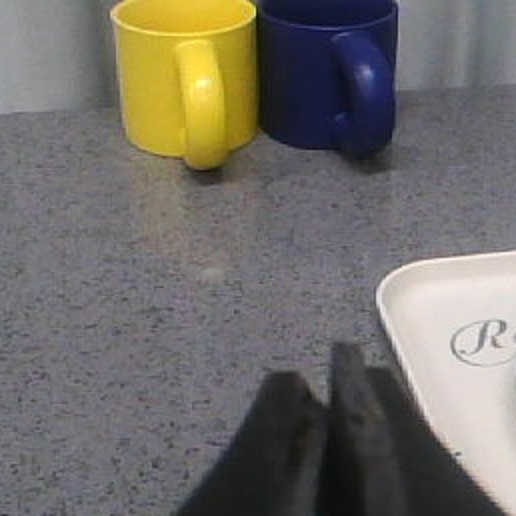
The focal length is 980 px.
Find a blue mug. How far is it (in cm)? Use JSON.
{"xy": [329, 37], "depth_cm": 57.2}
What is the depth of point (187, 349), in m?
0.435
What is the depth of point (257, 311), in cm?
46.1
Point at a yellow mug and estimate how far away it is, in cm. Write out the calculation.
Pixel: (187, 41)
Endpoints: (118, 81), (254, 78)
Size in the image = √((254 - 118)² + (81 - 78)²) = 136 px
Actual size ≈ 8.3 cm
Depth = focal length · actual size / size in the image = 980 · 8.3 / 136 = 59.8 cm
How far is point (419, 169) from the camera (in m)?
0.591
